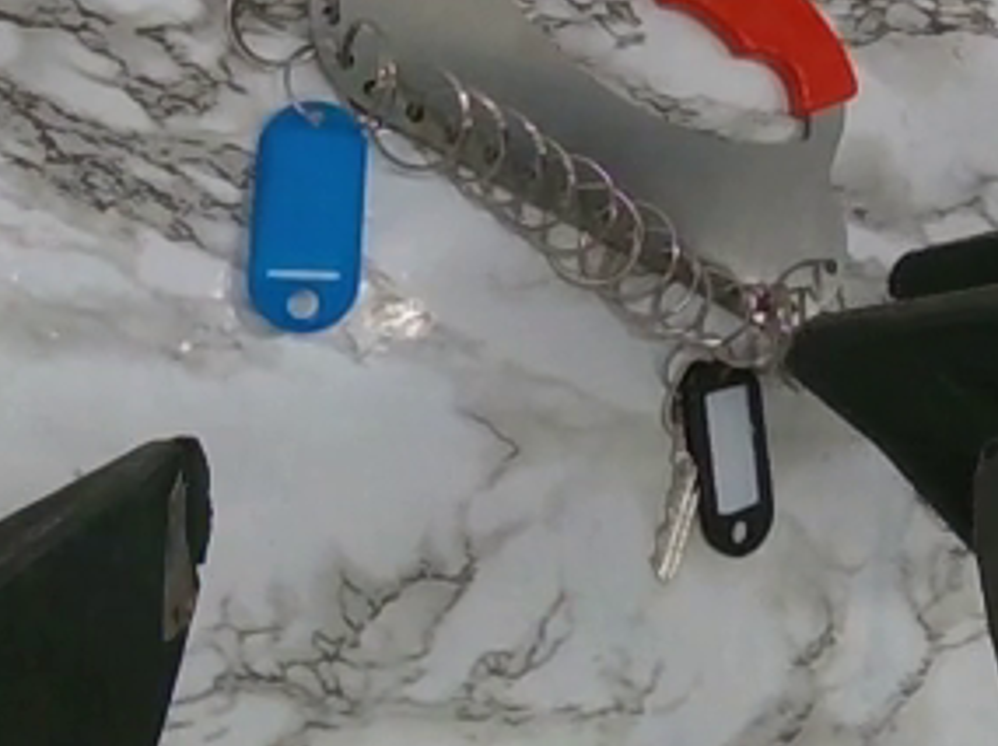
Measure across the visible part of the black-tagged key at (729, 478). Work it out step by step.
Real size ≈ 4.7 cm
Edges: (716, 363), (739, 554)
Size in the image = sqrt((739 - 716)^2 + (554 - 363)^2) = 192 px
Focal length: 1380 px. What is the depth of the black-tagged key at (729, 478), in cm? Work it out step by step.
Distance from the camera = focal length * real size / size in the image = 1380 * 4.7 / 192 = 33.8 cm
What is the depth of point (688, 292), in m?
0.334
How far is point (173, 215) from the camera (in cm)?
27.3
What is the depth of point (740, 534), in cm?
33.6
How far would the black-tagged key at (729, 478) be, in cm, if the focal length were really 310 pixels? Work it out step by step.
Distance from the camera = focal length * real size / size in the image = 310 * 4.7 / 192 = 7.6 cm
